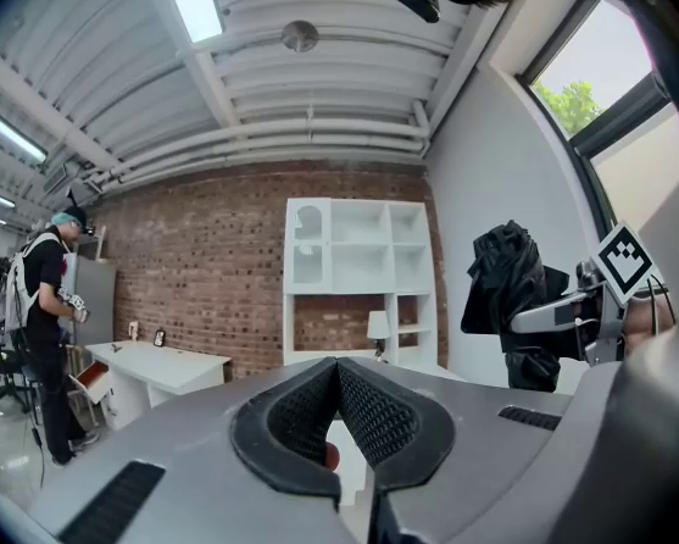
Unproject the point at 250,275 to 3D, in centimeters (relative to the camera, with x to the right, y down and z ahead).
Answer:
(-72.1, 2.7, 140.2)

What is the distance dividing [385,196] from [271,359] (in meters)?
1.689

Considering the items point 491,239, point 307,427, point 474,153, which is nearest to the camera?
point 307,427

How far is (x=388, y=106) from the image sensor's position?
131.4 centimetres

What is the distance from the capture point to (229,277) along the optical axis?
4.546 feet

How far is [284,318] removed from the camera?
42.66 inches

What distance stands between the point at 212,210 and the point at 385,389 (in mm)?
1930

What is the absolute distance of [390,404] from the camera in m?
0.065

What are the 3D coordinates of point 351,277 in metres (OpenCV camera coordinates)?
(0.092, 0.042, 1.384)

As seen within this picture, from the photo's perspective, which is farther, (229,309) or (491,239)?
(229,309)

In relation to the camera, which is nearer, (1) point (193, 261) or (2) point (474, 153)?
(2) point (474, 153)

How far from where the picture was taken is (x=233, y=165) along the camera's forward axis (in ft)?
5.032

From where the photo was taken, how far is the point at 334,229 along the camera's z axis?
141.8cm

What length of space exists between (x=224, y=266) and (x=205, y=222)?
49.2 centimetres

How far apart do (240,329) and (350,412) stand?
1528 mm

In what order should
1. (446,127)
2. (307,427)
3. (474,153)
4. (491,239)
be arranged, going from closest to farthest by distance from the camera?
(307,427) → (491,239) → (474,153) → (446,127)

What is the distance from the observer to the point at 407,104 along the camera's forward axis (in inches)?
51.11

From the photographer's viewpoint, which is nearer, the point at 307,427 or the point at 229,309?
the point at 307,427

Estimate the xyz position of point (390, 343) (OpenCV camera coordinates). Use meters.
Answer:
(0.346, 0.481, 1.182)

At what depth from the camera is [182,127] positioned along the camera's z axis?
3.993 feet

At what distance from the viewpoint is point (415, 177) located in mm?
1642

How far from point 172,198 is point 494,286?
2429mm

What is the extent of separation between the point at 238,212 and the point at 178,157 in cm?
86.9
